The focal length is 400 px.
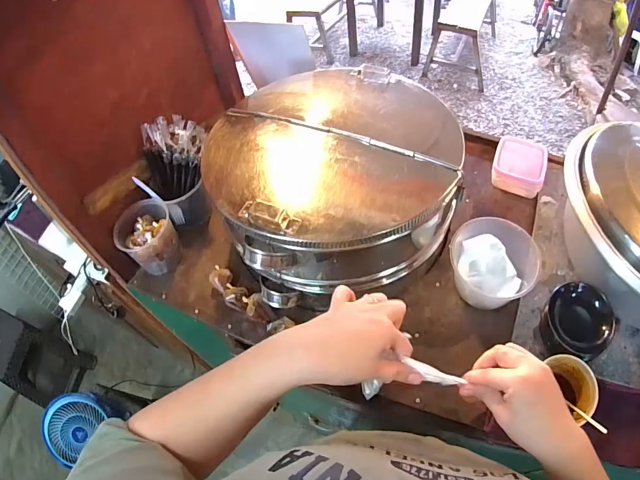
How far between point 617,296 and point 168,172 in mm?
818

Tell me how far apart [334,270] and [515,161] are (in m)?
0.42

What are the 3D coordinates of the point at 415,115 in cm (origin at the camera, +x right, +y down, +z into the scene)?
(14.8, -19.9, 60.8)

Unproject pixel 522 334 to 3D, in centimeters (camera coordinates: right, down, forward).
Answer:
(32.3, 14.9, 57.4)

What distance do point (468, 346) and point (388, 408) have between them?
159mm

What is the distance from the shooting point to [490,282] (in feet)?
1.98

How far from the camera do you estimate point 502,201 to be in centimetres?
75.8

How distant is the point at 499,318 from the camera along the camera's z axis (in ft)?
1.98

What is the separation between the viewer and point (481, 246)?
64.1 cm

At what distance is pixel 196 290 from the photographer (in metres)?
0.70

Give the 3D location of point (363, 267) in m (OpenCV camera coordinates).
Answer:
(0.067, 0.042, 0.616)

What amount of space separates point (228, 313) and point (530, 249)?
0.52 meters

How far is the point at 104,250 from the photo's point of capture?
0.67 metres

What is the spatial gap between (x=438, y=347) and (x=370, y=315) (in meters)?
0.27

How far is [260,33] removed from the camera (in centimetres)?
75.3

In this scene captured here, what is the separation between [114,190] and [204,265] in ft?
0.73

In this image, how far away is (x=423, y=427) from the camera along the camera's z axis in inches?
22.42

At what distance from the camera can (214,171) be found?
0.58 metres
